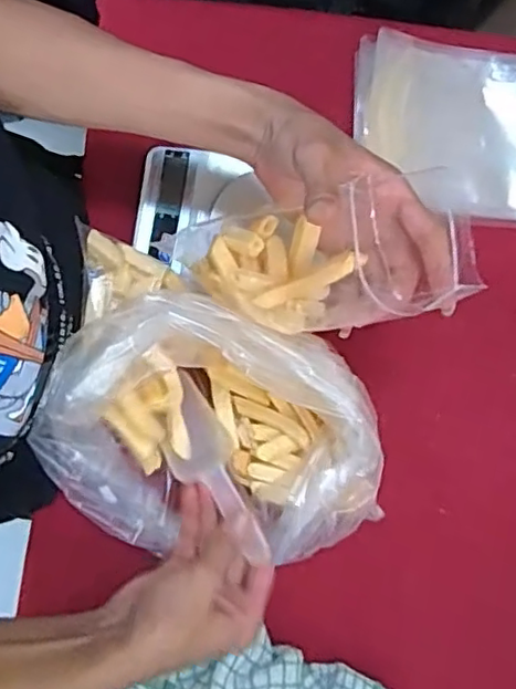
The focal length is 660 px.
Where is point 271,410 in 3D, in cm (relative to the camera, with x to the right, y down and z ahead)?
(0.6, 4.9, 58.4)

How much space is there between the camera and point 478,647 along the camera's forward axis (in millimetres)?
654

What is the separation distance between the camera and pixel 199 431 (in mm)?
545

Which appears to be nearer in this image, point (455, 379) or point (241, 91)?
point (241, 91)

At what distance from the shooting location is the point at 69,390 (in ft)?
1.51

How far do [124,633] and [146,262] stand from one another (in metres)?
0.26

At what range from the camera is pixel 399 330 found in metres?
0.66

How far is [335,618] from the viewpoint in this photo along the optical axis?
2.133 feet

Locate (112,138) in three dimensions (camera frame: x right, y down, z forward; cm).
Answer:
(-13.7, -19.3, 57.4)

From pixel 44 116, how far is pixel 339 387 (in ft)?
0.95

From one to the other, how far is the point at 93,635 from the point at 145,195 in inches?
13.48

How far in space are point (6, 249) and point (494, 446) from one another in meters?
0.48

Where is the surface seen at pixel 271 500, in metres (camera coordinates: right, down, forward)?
(0.005, 0.118, 0.577)

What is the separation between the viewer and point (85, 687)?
0.44 metres

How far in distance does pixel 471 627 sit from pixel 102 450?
14.31 inches

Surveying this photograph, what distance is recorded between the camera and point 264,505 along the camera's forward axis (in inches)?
22.34

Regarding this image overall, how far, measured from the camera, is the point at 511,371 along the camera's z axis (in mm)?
649

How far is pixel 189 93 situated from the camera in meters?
0.42

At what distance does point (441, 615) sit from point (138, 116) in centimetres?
50.8
